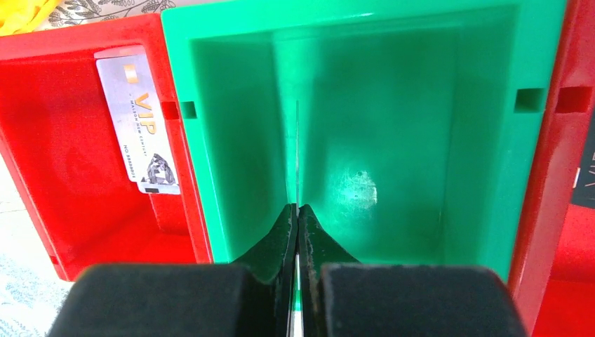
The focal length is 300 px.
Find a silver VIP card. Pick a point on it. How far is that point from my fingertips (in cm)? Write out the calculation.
Where the fingertips would meet: pixel (298, 209), depth ~ 14.9 cm
Silver VIP card: pixel (125, 71), depth ~ 19.2 cm
Forward = object depth - fingertip depth = 19.2 - 14.9 = 4.3 cm
Right of the fingertips ~ -11.1 cm
Down from the fingertips ~ -8.2 cm
Total distance = sqrt(forward**2 + right**2 + down**2) = sqrt(4.3**2 + (-11.1)**2 + (-8.2)**2) = 14.5 cm
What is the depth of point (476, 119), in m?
0.12
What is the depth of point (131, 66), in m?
0.19
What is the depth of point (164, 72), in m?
0.12
